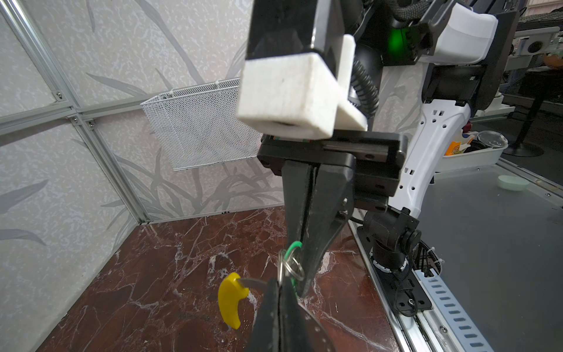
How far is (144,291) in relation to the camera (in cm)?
47.9

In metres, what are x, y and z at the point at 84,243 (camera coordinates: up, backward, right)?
(-0.181, -0.561, -0.560)

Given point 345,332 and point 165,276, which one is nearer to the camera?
point 345,332

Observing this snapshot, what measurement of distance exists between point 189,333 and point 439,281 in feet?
1.668

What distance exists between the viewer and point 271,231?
1.903 feet

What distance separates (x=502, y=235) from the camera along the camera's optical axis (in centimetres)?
45.1

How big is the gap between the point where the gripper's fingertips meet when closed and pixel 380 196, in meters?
0.106

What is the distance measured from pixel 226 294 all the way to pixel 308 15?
157 millimetres

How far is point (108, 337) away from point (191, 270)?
0.180 m

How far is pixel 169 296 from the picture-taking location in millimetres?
459

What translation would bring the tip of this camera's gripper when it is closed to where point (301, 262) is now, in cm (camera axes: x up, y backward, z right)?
(0.0, -2.9, 1.4)

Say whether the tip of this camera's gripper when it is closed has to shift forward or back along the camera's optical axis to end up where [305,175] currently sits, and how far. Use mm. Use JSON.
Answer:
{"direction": "forward", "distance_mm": 38}

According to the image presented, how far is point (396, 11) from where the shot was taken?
0.165 metres

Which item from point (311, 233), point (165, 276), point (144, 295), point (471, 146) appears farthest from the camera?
point (471, 146)

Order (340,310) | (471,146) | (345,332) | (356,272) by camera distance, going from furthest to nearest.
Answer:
(471,146) → (356,272) → (340,310) → (345,332)

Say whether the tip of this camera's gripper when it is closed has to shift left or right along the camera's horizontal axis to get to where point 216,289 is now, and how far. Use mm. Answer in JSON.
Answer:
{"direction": "left", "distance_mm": 147}

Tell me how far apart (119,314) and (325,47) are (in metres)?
0.629

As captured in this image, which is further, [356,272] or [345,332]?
[356,272]

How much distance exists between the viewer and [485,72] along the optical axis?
0.299 metres

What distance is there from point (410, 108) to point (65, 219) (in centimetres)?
102.2

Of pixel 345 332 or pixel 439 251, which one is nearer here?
pixel 345 332

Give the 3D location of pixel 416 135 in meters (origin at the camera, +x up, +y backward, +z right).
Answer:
(0.068, -0.360, 0.248)

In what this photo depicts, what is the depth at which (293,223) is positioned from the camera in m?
0.130

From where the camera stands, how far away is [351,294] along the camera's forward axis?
1.315ft

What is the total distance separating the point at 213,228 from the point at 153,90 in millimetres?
417

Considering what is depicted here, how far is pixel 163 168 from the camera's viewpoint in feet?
2.239

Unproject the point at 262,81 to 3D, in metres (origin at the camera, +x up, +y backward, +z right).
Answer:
(0.030, -0.068, -0.006)
